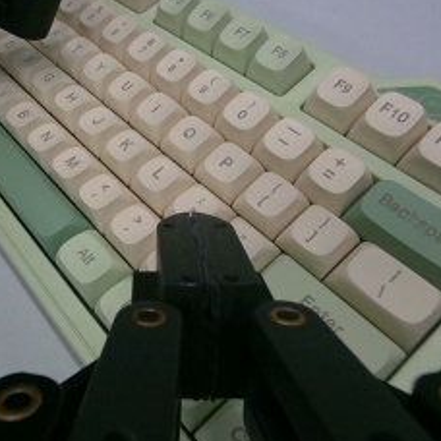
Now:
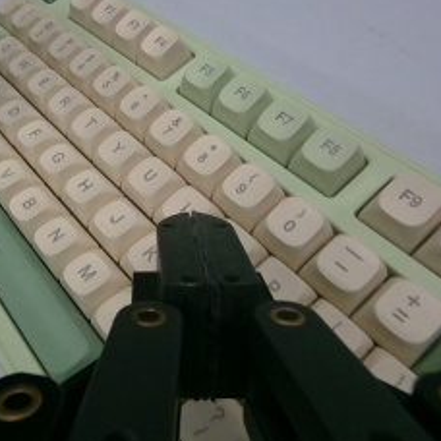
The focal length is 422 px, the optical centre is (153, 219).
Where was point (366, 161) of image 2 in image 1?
[312, 66]
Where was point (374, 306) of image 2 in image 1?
[308, 169]
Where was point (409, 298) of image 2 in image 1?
[336, 161]
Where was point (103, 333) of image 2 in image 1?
[85, 207]
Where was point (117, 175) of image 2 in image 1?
[99, 89]
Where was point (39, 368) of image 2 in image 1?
[32, 239]
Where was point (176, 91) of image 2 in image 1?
[153, 22]
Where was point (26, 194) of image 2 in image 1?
[20, 107]
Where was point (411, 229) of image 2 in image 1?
[342, 110]
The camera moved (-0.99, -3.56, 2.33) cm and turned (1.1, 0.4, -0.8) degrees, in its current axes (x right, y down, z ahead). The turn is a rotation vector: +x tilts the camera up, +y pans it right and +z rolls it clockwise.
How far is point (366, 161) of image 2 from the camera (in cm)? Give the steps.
Match in image 1: (312, 66)
Lens distortion: small
With the camera's turn undone = (312, 66) rotated by (-1.1, -0.4, 0.8) degrees = (310, 78)
Parallax in y = 78 - 161 = -83 px
Pixels from centre = 78 - 219 = -141 px
Depth = (focal length * move down - pixels from centre * move ahead) / parallax = (422 * (-3.56) - (-141) * 2.33) / (-83) = (-1502.32 - (-328.53)) / (-83) = -1173.79 / (-83) = 14.1 cm
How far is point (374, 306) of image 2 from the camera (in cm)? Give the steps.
Match in image 1: (308, 169)
Lens distortion: small
With the camera's turn undone = (308, 169) rotated by (-1.1, -0.4, 0.8) degrees = (305, 179)
Parallax in y = 179 - 306 = -127 px
Pixels from centre = 179 - 219 = -40 px
Depth = (focal length * move down - pixels from centre * move ahead) / parallax = (422 * (-3.56) - (-40) * 2.33) / (-127) = (-1502.32 - (-93.2)) / (-127) = -1409.12 / (-127) = 11.1 cm
